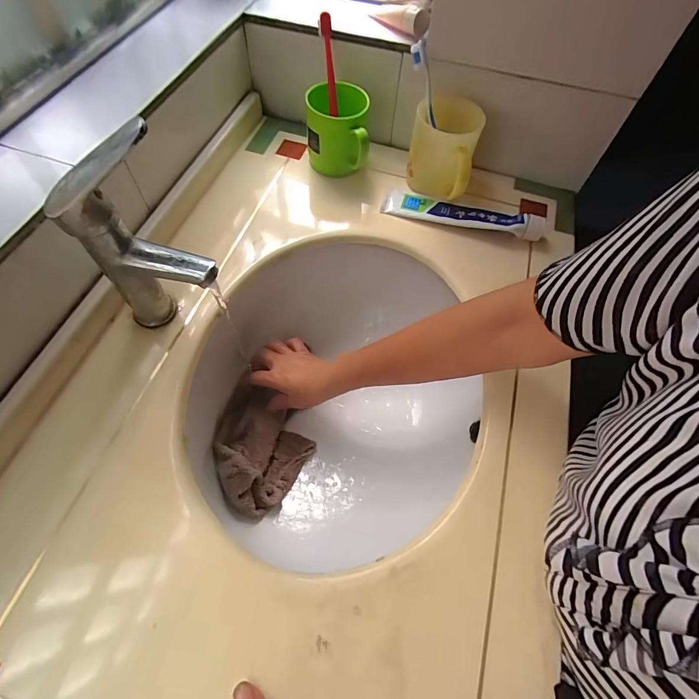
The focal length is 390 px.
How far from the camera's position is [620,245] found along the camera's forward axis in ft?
0.755

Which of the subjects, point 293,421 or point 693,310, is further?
point 293,421

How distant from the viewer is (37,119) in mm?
420

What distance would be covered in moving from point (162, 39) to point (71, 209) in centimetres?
39.5

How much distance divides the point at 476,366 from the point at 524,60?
733 mm

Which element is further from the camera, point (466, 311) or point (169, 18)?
point (169, 18)

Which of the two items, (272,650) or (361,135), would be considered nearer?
(272,650)

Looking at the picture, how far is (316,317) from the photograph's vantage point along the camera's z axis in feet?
1.986

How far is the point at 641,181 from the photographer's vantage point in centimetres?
56.5

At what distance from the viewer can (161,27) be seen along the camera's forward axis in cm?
51.3

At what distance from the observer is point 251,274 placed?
0.478 m

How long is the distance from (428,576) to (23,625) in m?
0.329

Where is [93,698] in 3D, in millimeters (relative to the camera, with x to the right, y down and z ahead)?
(-189, 258, 284)

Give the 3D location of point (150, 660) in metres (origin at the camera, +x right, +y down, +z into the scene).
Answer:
(-0.154, 0.241, 0.298)

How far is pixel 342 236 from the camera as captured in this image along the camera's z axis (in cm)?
51.7

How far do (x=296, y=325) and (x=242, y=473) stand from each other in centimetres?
24.2

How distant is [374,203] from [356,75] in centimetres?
17.2

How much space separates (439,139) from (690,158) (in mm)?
366

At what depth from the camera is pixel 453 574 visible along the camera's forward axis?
1.102 feet

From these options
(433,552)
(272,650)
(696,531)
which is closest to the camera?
(696,531)

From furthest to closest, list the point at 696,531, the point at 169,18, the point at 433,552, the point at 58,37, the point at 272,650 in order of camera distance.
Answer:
the point at 169,18 > the point at 58,37 > the point at 433,552 > the point at 272,650 > the point at 696,531

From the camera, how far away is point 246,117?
610mm

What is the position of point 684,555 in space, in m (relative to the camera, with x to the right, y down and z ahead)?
(0.147, 0.090, 0.169)
